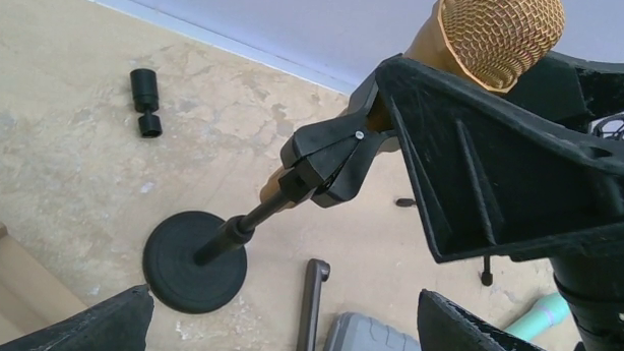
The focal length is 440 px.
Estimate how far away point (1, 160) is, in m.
0.406
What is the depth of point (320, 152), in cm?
19.8
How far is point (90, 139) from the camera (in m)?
0.450
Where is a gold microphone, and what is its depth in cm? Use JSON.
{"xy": [491, 28], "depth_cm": 16.7}
